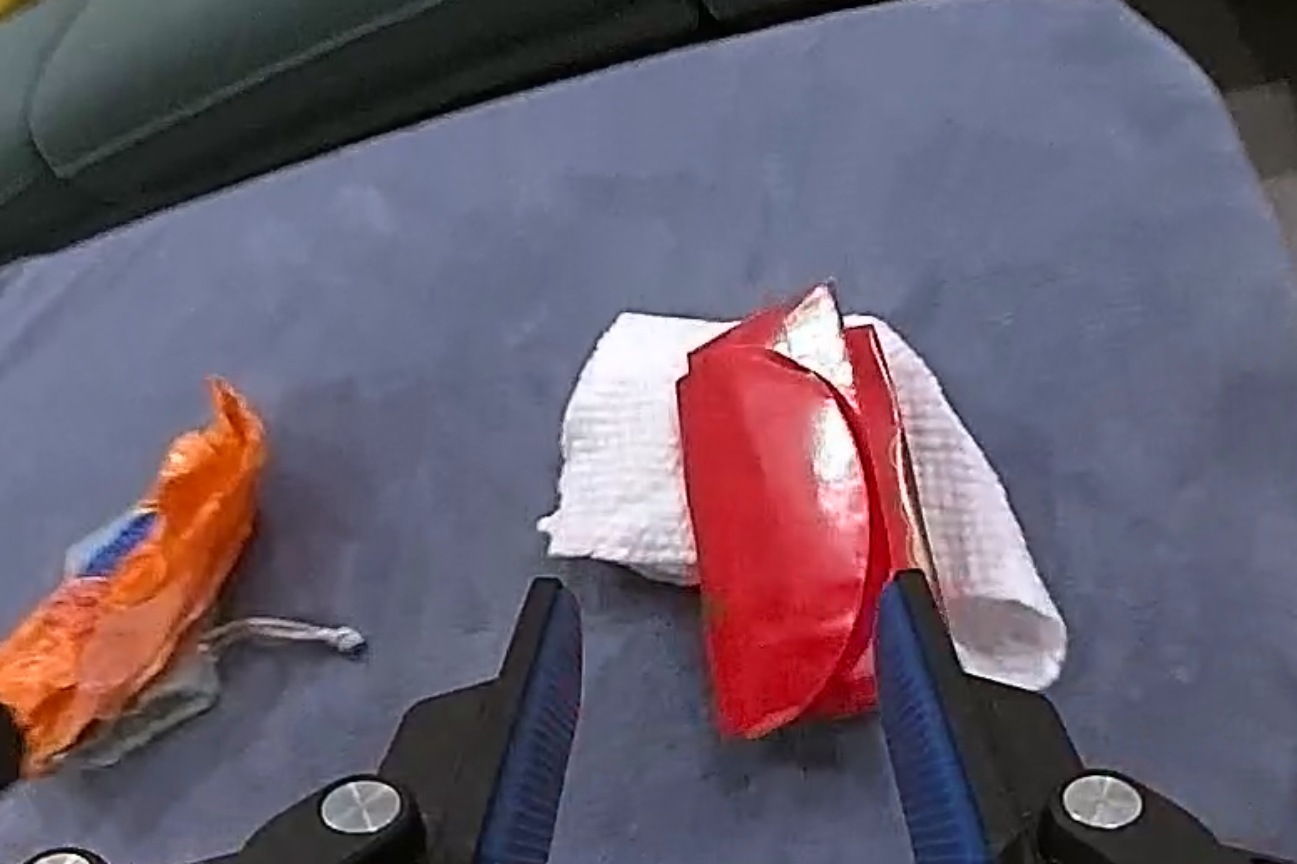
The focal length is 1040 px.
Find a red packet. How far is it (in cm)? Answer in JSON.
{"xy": [798, 480], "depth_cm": 21.9}
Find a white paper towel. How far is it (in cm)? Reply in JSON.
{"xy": [620, 510], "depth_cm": 25.6}
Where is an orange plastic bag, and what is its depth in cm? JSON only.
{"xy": [101, 637], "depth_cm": 26.0}
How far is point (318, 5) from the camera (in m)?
0.83
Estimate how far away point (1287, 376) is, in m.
0.23
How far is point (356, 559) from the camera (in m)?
0.30
